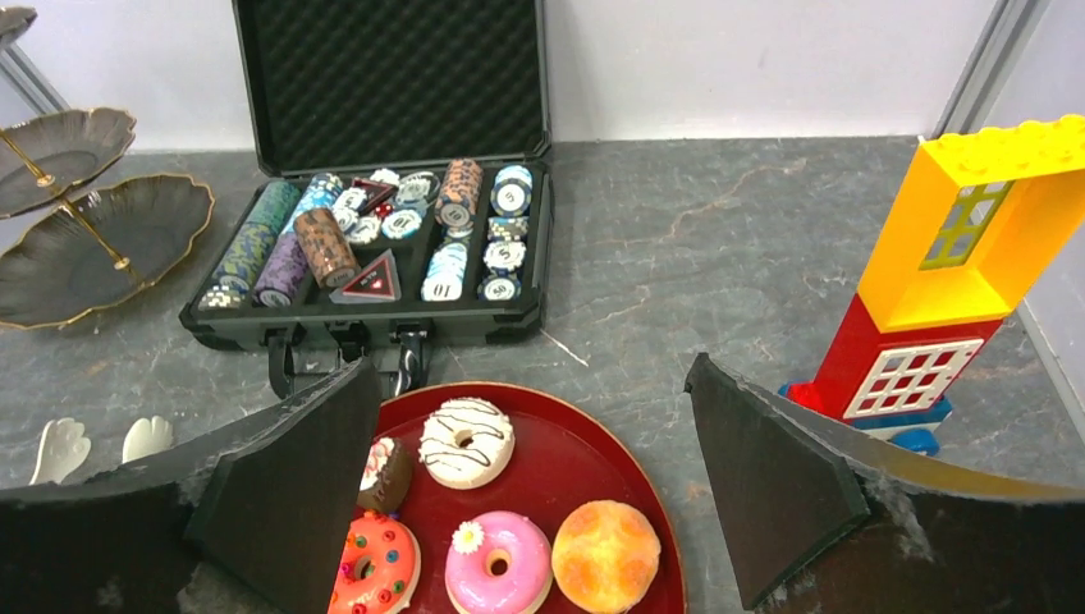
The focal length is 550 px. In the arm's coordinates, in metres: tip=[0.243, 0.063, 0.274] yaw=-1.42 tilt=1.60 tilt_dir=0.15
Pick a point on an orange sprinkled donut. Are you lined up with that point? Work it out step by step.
Orange sprinkled donut: pixel (381, 557)
Going straight down, the gripper lands at: (591, 595)
Error right in the image: about -0.134 m
Error up in the image: about 0.026 m
Image right, in the arm's axes = (cos(yaw), sin(yaw)) = (cos(-1.42), sin(-1.42)) = (0.150, -0.989)
Image up, in the arm's axes = (-sin(yaw), cos(yaw)) = (0.989, 0.150)
Move = error right * image right + error up * image up = -0.134 * (0.150, -0.989) + 0.026 * (0.989, 0.150) = (0.006, 0.136) m
New position = tip + move = (0.243, 0.063) + (0.006, 0.136) = (0.249, 0.199) m
Length of the move = sqrt(0.006^2 + 0.136^2) = 0.136 m
Lined up (within 0.02 m)? 0.136 >= 0.02, so no
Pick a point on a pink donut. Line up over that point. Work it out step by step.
Pink donut: pixel (499, 576)
Going straight down, the gripper lands at: (591, 595)
Error right in the image: about -0.057 m
Error up in the image: about 0.014 m
Image right, in the arm's axes = (cos(yaw), sin(yaw)) = (cos(-1.42), sin(-1.42)) = (0.150, -0.989)
Image up, in the arm's axes = (-sin(yaw), cos(yaw)) = (0.989, 0.150)
Move = error right * image right + error up * image up = -0.057 * (0.150, -0.989) + 0.014 * (0.989, 0.150) = (0.005, 0.058) m
New position = tip + move = (0.243, 0.063) + (0.005, 0.058) = (0.248, 0.121) m
Length of the move = sqrt(0.005^2 + 0.058^2) = 0.058 m
Lined up before the move (within 0.02 m)? 0.058 >= 0.02, so no
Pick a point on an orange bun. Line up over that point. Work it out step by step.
Orange bun: pixel (604, 559)
Going straight down, the gripper lands at: (591, 595)
Error right in the image: about 0.010 m
Error up in the image: about 0.018 m
Image right, in the arm's axes = (cos(yaw), sin(yaw)) = (cos(-1.42), sin(-1.42)) = (0.150, -0.989)
Image up, in the arm's axes = (-sin(yaw), cos(yaw)) = (0.989, 0.150)
Move = error right * image right + error up * image up = 0.010 * (0.150, -0.989) + 0.018 * (0.989, 0.150) = (0.019, -0.007) m
New position = tip + move = (0.243, 0.063) + (0.019, -0.007) = (0.262, 0.056) m
Length of the move = sqrt(0.019^2 + (-0.007)^2) = 0.02025 m
Lined up before the move (within 0.02 m)? 0.02025 >= 0.02, so no
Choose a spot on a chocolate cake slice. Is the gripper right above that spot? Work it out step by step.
Chocolate cake slice: pixel (389, 467)
Going straight down, the gripper lands at: (591, 595)
Error right in the image: about -0.137 m
Error up in the image: about 0.085 m
Image right, in the arm's axes = (cos(yaw), sin(yaw)) = (cos(-1.42), sin(-1.42)) = (0.150, -0.989)
Image up, in the arm's axes = (-sin(yaw), cos(yaw)) = (0.989, 0.150)
Move = error right * image right + error up * image up = -0.137 * (0.150, -0.989) + 0.085 * (0.989, 0.150) = (0.064, 0.148) m
New position = tip + move = (0.243, 0.063) + (0.064, 0.148) = (0.307, 0.211) m
Length of the move = sqrt(0.064^2 + 0.148^2) = 0.161 m
Lined up (within 0.02 m)? 0.161 >= 0.02, so no
